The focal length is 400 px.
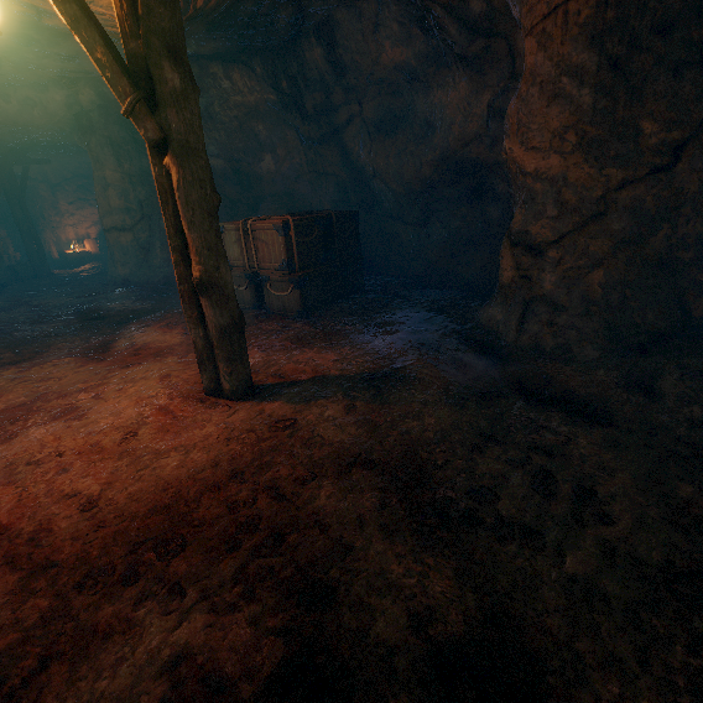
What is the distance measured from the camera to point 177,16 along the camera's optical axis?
328 centimetres

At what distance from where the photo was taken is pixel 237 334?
13.9ft

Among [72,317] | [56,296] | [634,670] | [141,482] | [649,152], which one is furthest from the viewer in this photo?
[56,296]

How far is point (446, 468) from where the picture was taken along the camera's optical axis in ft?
10.1

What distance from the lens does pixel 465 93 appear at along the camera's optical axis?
6925 mm

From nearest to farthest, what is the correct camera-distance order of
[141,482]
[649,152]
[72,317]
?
[141,482]
[649,152]
[72,317]

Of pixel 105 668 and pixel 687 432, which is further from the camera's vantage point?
pixel 687 432

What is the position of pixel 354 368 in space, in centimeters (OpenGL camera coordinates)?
(3, -21, -489)

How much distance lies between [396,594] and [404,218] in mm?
9074

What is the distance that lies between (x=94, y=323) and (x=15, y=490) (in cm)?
580

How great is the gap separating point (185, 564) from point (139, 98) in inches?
142

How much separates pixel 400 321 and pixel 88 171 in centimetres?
1972

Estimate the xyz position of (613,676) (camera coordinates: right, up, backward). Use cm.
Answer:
(114, -142, -172)

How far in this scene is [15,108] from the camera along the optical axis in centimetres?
1010

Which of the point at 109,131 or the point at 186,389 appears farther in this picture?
the point at 109,131

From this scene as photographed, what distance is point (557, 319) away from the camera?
477 cm

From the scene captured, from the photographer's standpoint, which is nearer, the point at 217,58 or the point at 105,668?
the point at 105,668

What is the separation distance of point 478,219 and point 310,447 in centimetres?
627

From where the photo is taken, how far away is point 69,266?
61.9 feet

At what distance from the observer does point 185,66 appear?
11.1 feet

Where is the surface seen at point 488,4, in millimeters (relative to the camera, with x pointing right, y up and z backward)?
(1884, 4791, -5628)

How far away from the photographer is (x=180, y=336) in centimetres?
656

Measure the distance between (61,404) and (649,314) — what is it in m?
6.80
